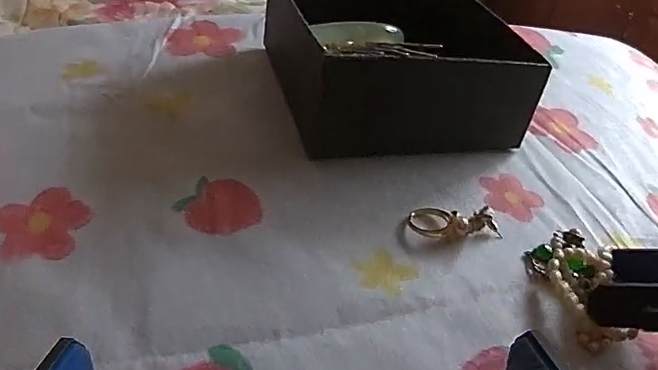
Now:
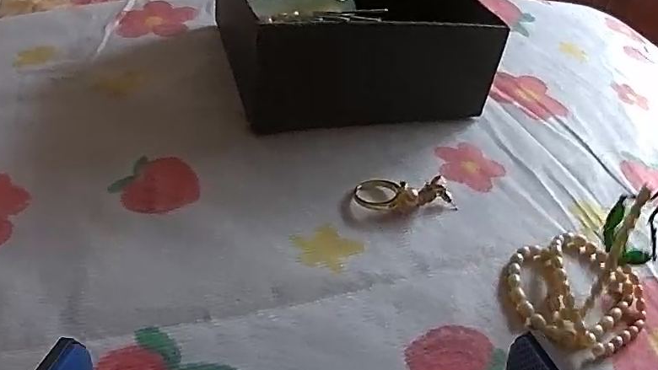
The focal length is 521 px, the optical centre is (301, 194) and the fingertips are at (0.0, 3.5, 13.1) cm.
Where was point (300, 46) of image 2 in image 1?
[360, 77]
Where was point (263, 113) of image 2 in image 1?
[318, 139]
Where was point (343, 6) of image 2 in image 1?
[394, 37]
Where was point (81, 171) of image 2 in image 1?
[142, 189]
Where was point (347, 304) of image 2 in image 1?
[406, 326]
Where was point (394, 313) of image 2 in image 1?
[448, 335]
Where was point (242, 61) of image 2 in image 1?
[300, 88]
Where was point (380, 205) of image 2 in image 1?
[433, 233]
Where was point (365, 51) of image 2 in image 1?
[419, 84]
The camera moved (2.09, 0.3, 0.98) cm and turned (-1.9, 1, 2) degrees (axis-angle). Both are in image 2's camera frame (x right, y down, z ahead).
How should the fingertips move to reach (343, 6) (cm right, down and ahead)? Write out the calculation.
Match in image 1: (394, 37)
Lens distortion: small
With the camera's turn undone = (394, 37) rotated by (1.9, -1, -2) degrees = (380, 15)
Shift in x = 380 - 343 = 37 px
Pixels from centre = 380 - 301 = 79 px
Depth = (focal length · move right - pixels from centre · move ahead) / shift = (521 · 2.09 - 79 · 0.98) / 37 = (1088.89 - 77.42) / 37 = 1011.47 / 37 = 27.3 cm
Right of the camera ≈ 2.3 cm
Down from the camera ≈ -10.4 cm
Offset = (right, down, depth) - fingertips = (2.3, -10.4, 27.3) - (0.0, 3.5, 13.1) = (2.3, -13.9, 14.2) cm
Is that point where the fingertips would close? no
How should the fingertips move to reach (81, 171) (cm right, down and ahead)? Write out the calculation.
Match in image 1: (142, 189)
Lens distortion: too large to triangulate
Estimated depth ≈ 21.0 cm
Right of the camera ≈ -9.5 cm
Down from the camera ≈ -1.0 cm
Offset = (right, down, depth) - fingertips = (-9.5, -1.0, 21.0) - (0.0, 3.5, 13.1) = (-9.5, -4.5, 7.9) cm
Is that point where the fingertips would close? no
